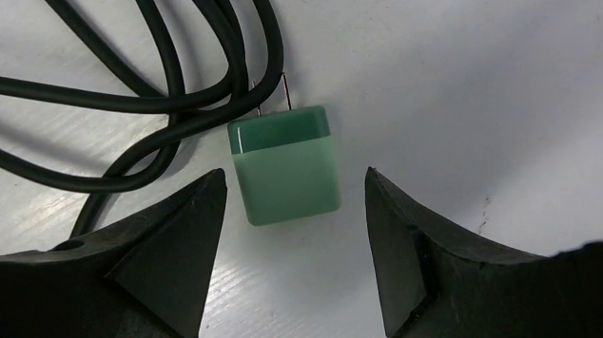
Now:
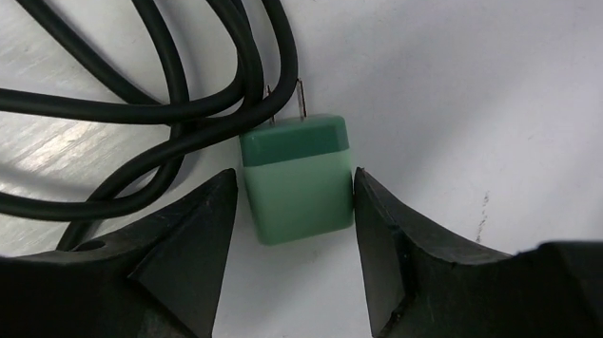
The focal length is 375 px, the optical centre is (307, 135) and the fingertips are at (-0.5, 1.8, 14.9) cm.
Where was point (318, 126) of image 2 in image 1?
[298, 115]
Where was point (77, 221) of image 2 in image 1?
[95, 193]
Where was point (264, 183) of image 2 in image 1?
[250, 168]
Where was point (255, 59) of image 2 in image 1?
[238, 56]
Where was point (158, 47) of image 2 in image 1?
[158, 48]
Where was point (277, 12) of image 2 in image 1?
[266, 15]
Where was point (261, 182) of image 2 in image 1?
[247, 167]
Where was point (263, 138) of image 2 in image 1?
[248, 126]
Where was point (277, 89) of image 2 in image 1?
[261, 83]
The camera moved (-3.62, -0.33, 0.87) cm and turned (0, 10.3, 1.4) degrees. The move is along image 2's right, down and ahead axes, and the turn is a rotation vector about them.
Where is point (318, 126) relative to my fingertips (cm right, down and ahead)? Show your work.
Same point in image 1: (298, 115)
Lens distortion: small
Corrected for the turn = (298, 115) rotated by (0, -10.3, -1.4) degrees = (229, 116)
Parallax in x = 229 − 318 = -89 px
Pixels from centre = 229 − 307 = -78 px
Depth = (focal length × move right − pixels from centre × move ahead) ÷ parallax = (375 × (-3.62) − (-78) × 0.87) ÷ (-89) = (-1357.5 − (-67.86)) ÷ (-89) = -1289.64 ÷ (-89) = 14.5 cm
Right of the camera = (x − centre x) × depth ÷ focal length = (318 − 307) × 14.5 ÷ 375 = 0.4 cm
Down from the camera = (y − centre y) × depth ÷ focal length = (126 − 135) × 14.5 ÷ 375 = -0.3 cm
From the fingertips = (right, down, depth) − fingertips = (0.4, -0.3, 14.5) − (-0.5, 1.8, 14.9) = (0.9, -2.1, -0.4) cm
Would closing now pinch that exact spot? maybe
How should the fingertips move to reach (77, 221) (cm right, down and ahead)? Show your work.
Same point in image 1: (95, 193)
Lens distortion: small
Corrected for the turn = (95, 193) rotated by (0, -10.3, -1.4) degrees = (-3, 207)
Parallax in x = -3 − 77 = -80 px
Pixels from centre = -3 − 307 = -310 px
Depth = (focal length × move right − pixels from centre × move ahead) ÷ parallax = (375 × (-3.62) − (-310) × 0.87) ÷ (-80) = (-1357.5 − (-269.7)) ÷ (-80) = -1087.8 ÷ (-80) = 13.6 cm
Right of the camera = (x − centre x) × depth ÷ focal length = (77 − 307) × 13.6 ÷ 375 = -8.3 cm
Down from the camera = (y − centre y) × depth ÷ focal length = (221 − 135) × 13.6 ÷ 375 = 3.1 cm
From the fingertips = (right, down, depth) − fingertips = (-8.3, 3.1, 13.6) − (-0.5, 1.8, 14.9) = (-7.8, 1.3, -1.3) cm
Would closing now pinch that exact spot? no
